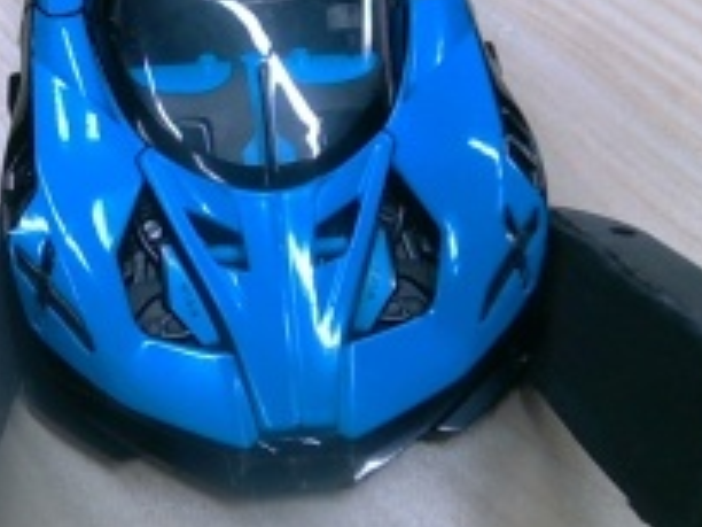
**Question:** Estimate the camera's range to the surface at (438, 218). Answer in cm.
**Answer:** 9.5 cm

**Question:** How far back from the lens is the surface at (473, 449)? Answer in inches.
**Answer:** 4.1 in

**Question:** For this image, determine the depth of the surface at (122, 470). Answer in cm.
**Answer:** 9.6 cm

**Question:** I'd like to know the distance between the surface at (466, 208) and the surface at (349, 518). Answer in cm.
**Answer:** 4.2 cm

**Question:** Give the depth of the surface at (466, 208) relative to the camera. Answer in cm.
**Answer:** 9.1 cm

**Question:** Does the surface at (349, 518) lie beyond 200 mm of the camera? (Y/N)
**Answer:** N

